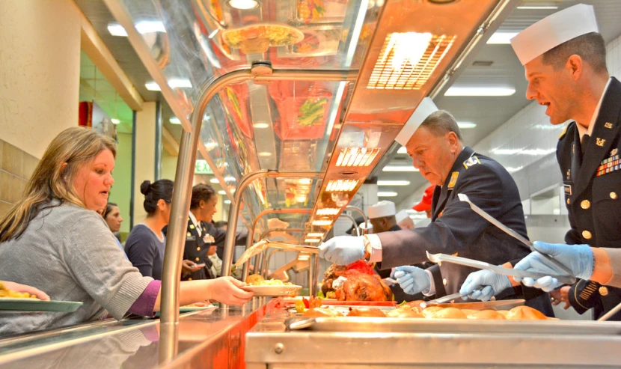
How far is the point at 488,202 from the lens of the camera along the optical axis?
2.61 metres

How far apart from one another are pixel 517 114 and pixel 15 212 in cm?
1032

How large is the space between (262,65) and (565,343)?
1004mm

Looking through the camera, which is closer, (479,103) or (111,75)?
(111,75)

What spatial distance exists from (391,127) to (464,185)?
105 cm

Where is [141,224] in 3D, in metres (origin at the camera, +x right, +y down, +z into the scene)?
(-1.06, 0.25, 3.71)

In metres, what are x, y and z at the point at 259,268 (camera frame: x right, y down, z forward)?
(-0.46, 0.75, 5.29)

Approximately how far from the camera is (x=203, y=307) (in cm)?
250

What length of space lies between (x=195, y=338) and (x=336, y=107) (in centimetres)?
127

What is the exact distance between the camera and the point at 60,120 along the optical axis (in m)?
5.25

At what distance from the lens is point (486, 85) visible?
9.23 metres

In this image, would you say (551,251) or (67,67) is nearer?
(551,251)

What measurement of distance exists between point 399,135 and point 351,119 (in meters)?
1.28

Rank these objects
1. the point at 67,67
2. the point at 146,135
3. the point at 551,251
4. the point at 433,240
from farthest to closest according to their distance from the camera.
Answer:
1. the point at 146,135
2. the point at 67,67
3. the point at 433,240
4. the point at 551,251

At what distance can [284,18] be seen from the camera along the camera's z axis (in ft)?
4.83

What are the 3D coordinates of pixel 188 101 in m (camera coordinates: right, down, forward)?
(-0.34, -0.23, 1.66)

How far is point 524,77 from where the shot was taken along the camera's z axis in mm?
8727

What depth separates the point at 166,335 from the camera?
1167mm

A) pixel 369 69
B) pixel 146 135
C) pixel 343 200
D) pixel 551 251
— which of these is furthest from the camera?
pixel 146 135

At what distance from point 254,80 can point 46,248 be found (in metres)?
0.76

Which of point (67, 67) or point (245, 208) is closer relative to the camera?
point (245, 208)

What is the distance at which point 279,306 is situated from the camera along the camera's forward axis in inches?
97.2

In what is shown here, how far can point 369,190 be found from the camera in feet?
44.8
